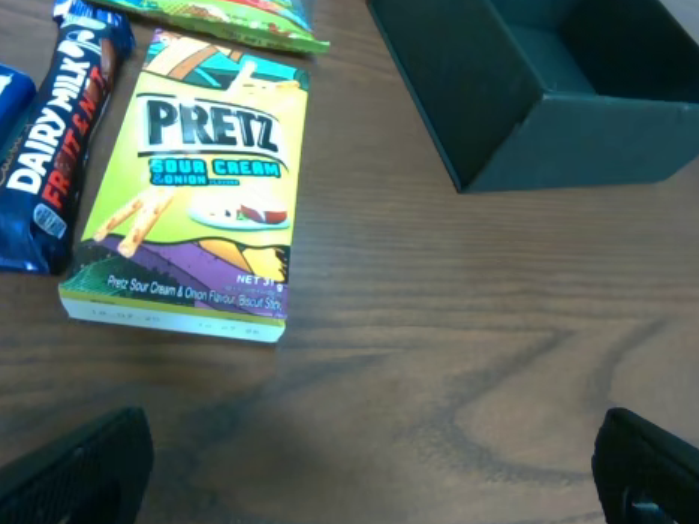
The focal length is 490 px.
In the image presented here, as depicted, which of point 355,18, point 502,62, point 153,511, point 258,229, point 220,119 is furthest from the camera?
point 355,18

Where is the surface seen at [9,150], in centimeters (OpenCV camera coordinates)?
(-12.6, -4.1, 18.3)

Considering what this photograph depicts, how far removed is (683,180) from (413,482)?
0.35 meters

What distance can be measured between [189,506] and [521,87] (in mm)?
230

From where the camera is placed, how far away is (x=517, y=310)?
0.26 m

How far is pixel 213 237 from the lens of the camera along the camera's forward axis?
0.19 metres

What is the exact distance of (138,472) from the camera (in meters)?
0.10

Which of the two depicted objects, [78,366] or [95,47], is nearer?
[78,366]

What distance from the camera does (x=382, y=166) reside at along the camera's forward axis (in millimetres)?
281

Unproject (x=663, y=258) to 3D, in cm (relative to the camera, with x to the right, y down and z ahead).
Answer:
(21.8, -0.3, 32.6)

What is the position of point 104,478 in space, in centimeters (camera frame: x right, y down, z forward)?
(-4.1, 3.6, 8.3)

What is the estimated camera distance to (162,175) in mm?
195

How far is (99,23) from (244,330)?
165 millimetres

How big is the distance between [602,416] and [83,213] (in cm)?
26.4

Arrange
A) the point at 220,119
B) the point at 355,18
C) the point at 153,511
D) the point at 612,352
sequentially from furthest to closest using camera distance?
the point at 355,18, the point at 612,352, the point at 220,119, the point at 153,511

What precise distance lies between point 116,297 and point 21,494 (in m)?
0.11

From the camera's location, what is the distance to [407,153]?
293 millimetres

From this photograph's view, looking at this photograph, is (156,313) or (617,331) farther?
(617,331)

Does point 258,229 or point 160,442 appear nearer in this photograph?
point 160,442

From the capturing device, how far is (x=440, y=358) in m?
0.23

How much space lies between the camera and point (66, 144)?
193 millimetres

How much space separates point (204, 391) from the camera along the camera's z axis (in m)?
0.19

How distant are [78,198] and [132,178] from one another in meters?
0.03
